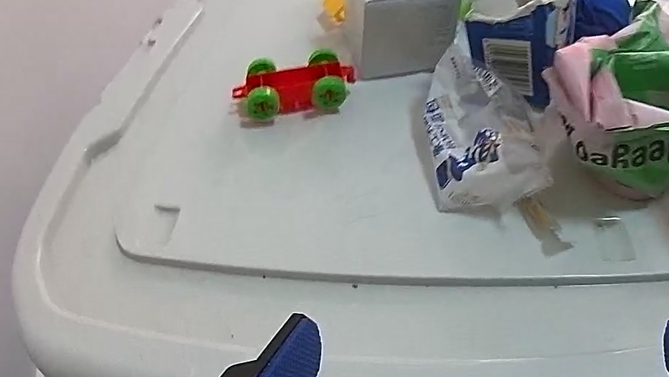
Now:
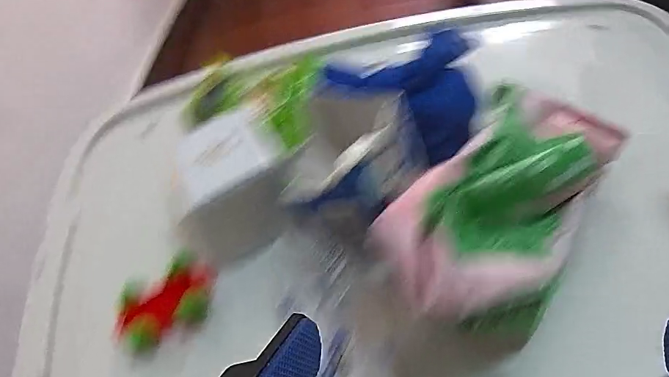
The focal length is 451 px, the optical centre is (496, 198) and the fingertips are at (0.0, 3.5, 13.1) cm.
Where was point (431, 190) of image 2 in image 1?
[595, 47]
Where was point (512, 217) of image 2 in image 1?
[648, 91]
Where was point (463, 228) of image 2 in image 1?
[621, 81]
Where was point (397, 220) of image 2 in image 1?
[571, 56]
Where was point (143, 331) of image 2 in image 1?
[266, 98]
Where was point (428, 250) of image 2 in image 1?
[597, 83]
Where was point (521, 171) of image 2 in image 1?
[663, 57]
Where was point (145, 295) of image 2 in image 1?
[279, 72]
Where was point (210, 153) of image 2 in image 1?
out of view
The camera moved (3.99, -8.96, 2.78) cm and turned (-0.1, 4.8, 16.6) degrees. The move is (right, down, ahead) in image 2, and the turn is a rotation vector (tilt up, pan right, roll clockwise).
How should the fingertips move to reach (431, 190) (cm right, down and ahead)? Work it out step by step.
Match in image 1: (595, 47)
Lens distortion: too large to triangulate
Depth ≈ 19.3 cm
Right of the camera = (x - centre x) * depth / focal length = (431 - 496) * 19.3 / 451 = -2.8 cm
Down from the camera = (y - centre y) * depth / focal length = (190 - 198) * 19.3 / 451 = -0.3 cm
From the fingertips = (right, down, depth) - fingertips = (-2.8, -0.3, 19.3) - (0.0, 3.5, 13.1) = (-2.8, -3.8, 6.2) cm
Between the fingers? no
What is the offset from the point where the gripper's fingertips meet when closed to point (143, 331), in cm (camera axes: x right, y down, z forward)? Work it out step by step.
Match in image 1: (266, 98)
Lens distortion: too large to triangulate
Depth ≈ 18.8 cm
Right of the camera ≈ -19.9 cm
Down from the camera ≈ 7.5 cm
From the fingertips = (right, down, depth) - fingertips = (-19.9, 7.5, 18.8) - (0.0, 3.5, 13.1) = (-19.9, 4.0, 5.7) cm
Between the fingers? no
